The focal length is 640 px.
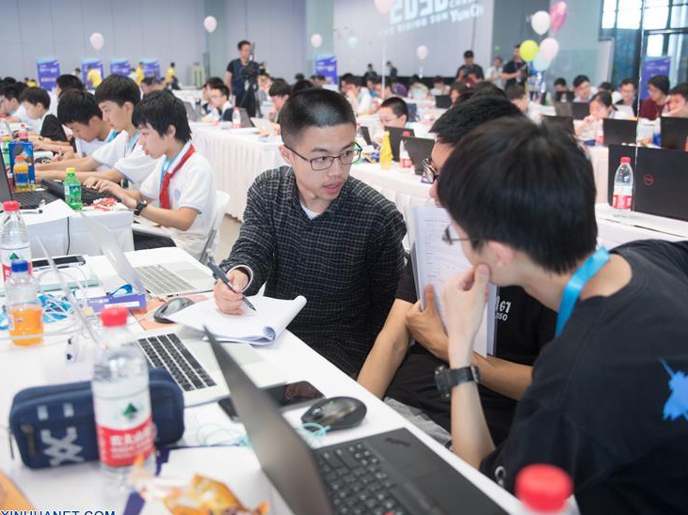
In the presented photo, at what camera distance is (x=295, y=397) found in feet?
4.11

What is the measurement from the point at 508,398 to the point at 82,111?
3607 mm

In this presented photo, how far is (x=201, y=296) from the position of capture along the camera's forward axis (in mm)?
1816

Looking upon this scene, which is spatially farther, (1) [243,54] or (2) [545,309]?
(1) [243,54]

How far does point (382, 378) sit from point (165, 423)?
0.73 m

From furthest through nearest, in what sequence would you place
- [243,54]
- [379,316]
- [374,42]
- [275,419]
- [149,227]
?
[374,42], [243,54], [149,227], [379,316], [275,419]

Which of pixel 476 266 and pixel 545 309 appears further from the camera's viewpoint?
pixel 545 309

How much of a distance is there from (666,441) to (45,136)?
597cm

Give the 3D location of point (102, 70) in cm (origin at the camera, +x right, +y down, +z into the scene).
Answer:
(-515, -398, 1363)

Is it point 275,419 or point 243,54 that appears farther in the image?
point 243,54

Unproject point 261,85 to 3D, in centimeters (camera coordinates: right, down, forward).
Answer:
(-141, -292, 1089)

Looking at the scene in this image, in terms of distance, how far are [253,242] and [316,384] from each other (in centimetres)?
76

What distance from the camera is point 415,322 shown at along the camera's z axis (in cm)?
159

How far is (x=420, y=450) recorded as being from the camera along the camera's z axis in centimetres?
105

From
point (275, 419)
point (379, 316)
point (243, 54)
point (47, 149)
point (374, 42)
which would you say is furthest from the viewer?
point (374, 42)

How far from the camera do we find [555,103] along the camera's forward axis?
307 inches

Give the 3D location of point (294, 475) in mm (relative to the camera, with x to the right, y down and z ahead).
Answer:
(-62, 271, 793)

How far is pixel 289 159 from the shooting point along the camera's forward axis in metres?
1.94

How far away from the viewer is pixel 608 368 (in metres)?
0.82

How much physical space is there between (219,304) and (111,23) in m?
16.8

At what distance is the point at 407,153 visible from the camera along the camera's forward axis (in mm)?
4393

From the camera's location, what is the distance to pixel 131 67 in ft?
51.7

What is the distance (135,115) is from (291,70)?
16.4 metres
